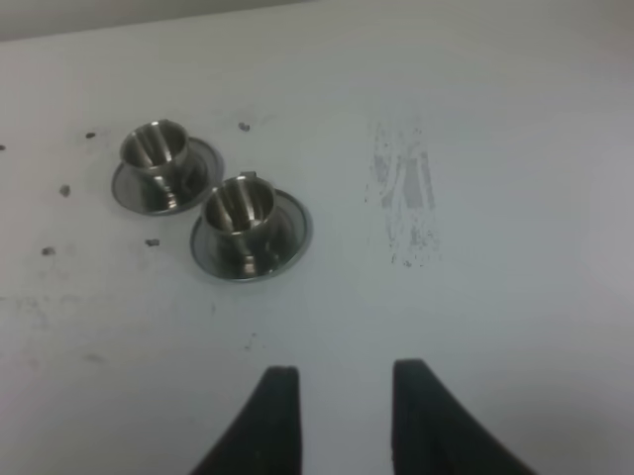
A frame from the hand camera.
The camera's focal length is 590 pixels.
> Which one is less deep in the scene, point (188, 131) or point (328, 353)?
point (328, 353)
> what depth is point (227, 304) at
446mm
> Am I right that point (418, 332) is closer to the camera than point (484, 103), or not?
yes
